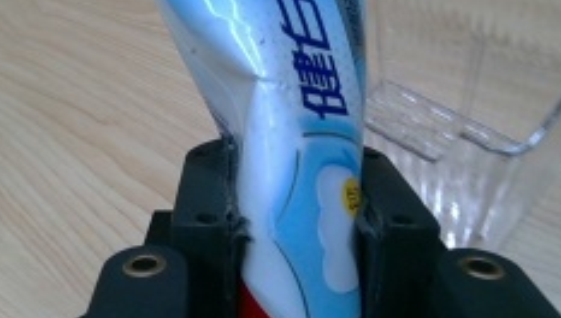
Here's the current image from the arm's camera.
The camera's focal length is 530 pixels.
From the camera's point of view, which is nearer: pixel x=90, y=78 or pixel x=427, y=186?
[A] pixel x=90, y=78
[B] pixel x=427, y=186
B
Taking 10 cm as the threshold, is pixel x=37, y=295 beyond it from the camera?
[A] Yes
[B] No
A
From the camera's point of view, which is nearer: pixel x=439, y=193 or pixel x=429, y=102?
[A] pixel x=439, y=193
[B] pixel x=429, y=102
A
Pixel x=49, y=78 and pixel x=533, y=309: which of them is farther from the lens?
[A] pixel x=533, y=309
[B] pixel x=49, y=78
B
